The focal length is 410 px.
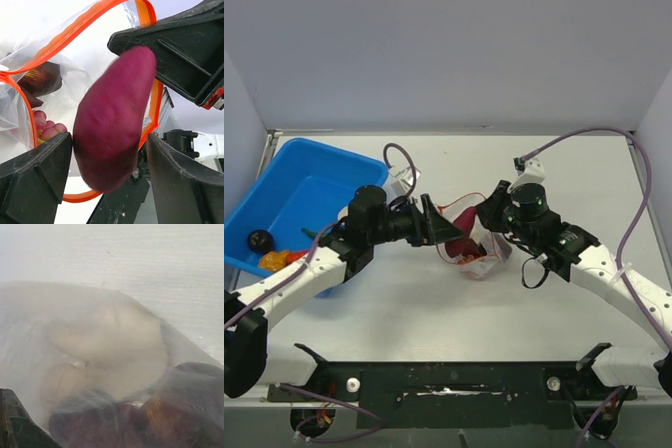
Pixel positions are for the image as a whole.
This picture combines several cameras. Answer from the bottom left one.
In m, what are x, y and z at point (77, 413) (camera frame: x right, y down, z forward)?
(-0.029, 0.063, 0.344)

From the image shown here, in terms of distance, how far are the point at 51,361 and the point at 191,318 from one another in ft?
0.391

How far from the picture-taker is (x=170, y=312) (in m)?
0.353

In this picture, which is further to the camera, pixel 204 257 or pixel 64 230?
pixel 64 230

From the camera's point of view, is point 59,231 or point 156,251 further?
point 59,231

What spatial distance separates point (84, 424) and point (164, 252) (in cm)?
15.6

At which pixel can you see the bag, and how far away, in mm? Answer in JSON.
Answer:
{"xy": [129, 368], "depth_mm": 349}

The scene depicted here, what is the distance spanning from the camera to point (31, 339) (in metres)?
0.376

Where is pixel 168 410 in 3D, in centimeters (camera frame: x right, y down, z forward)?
(4.0, 5.6, 32.9)

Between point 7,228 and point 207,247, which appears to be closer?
point 207,247

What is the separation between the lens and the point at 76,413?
1.129ft

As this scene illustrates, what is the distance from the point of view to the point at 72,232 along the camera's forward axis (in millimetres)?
392

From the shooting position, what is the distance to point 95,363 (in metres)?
0.357

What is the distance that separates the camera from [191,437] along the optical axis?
32.0cm

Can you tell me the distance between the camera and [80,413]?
0.343 meters

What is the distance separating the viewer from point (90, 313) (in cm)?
36.7

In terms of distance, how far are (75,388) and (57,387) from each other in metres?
0.016
